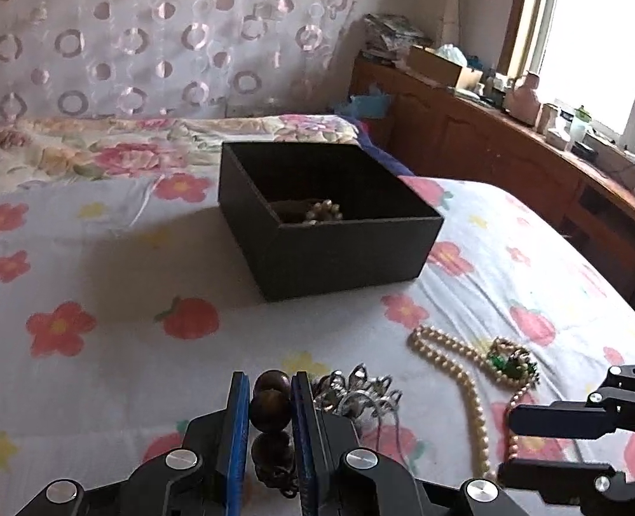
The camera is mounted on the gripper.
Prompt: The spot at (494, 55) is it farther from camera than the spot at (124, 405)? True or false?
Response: true

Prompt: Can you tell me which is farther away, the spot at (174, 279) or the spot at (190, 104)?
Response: the spot at (190, 104)

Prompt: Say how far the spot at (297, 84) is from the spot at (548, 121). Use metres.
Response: approximately 1.34 metres

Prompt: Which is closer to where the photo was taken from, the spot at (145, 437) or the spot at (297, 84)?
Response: the spot at (145, 437)

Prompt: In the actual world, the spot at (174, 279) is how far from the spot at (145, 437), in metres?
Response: approximately 0.11 metres

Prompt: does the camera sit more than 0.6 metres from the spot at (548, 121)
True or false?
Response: true

